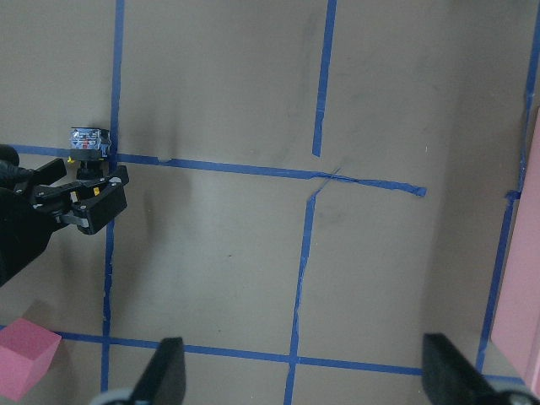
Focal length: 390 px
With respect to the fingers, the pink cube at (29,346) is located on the left.
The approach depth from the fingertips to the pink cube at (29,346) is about 0.292 m.
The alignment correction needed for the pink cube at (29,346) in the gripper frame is 0.307 m left and 0.145 m down.
